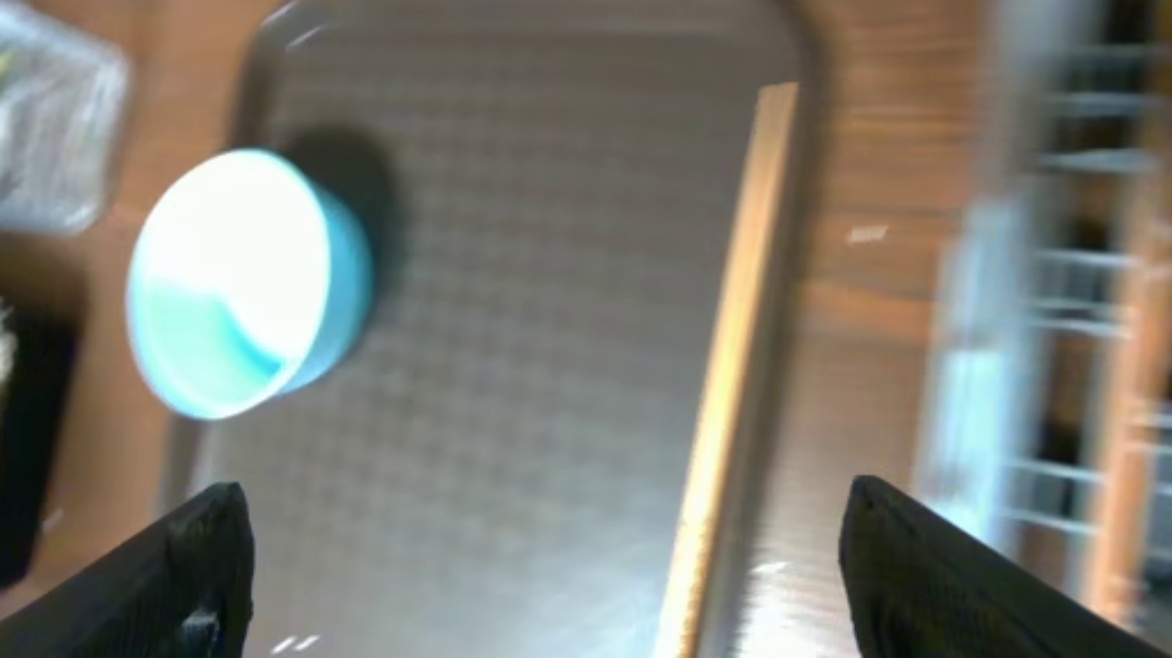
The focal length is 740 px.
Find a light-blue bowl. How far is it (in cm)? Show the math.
Pixel: (245, 279)
Endpoints: (131, 335), (358, 221)
Span in pixels = √((358 − 131)² + (335 − 221)²) = 254 px
Real span ≈ 12.6 cm
Depth = focal length × real span / span in pixels = 740 × 12.6 / 254 = 36.7 cm
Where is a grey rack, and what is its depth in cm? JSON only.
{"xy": [1132, 206], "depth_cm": 22.7}
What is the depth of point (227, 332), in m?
0.391
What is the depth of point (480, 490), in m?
0.326
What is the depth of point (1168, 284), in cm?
21.7
